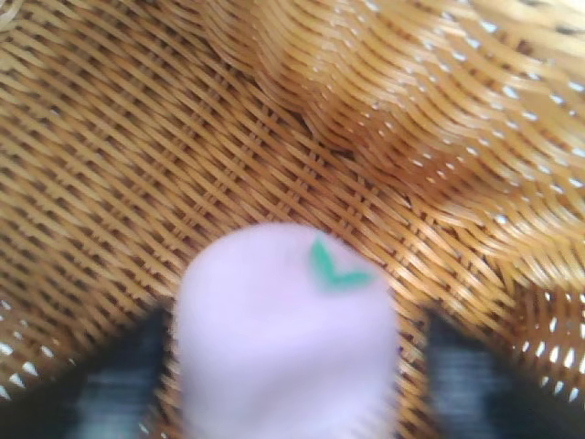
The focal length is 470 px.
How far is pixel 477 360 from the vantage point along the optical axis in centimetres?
9.1

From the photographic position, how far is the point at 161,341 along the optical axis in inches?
4.49

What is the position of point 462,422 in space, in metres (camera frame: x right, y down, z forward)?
(0.035, 0.044, 0.098)

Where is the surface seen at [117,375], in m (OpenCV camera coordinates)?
(-0.034, 0.031, 0.089)

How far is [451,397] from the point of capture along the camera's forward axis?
10.3 centimetres

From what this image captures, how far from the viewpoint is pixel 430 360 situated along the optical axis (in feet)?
0.376

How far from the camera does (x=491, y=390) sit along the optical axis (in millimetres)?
86

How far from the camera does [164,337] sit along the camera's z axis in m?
0.117

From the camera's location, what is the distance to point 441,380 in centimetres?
10.8

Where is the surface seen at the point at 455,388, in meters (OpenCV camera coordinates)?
(0.034, 0.038, 0.101)

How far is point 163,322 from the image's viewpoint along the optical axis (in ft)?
0.376

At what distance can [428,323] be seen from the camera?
117 mm
